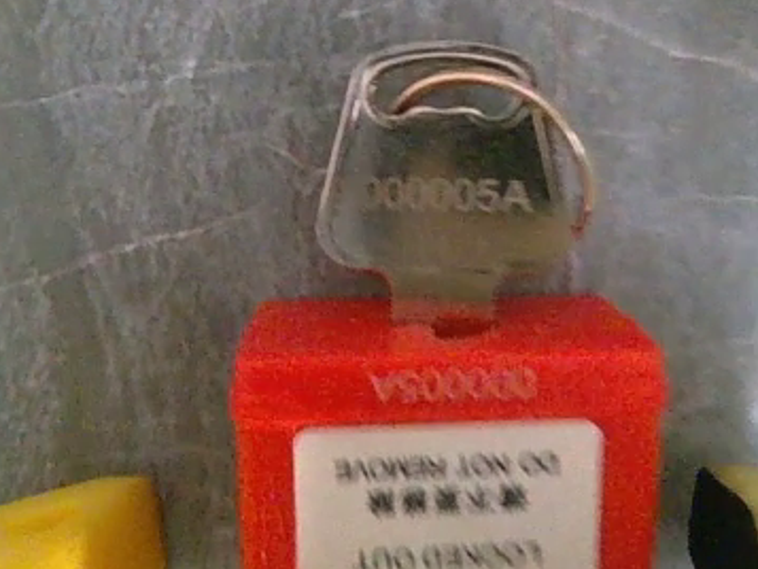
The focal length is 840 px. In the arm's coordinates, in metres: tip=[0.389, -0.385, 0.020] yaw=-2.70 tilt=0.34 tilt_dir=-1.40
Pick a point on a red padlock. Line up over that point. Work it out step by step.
Red padlock: pixel (449, 391)
Spot straight below the gripper: (422, 510)
Gap right in the image ≈ 0.001 m
Gap up in the image ≈ 0.021 m
Image right, in the arm's axes = (cos(yaw), sin(yaw)) = (cos(-2.70), sin(-2.70)) = (-0.904, -0.427)
Image up, in the arm's axes = (-sin(yaw), cos(yaw)) = (0.427, -0.904)
Move = gap right * image right + gap up * image up = 0.001 * (-0.904, -0.427) + 0.021 * (0.427, -0.904) = (0.008, -0.019) m
Goal = tip + move = (0.389, -0.385) + (0.008, -0.019) = (0.397, -0.404) m
Distance to move = sqrt(0.008^2 + (-0.019)^2) = 0.021 m
Lined up before moving (within 0.02 m)? 0.021 >= 0.02, so no
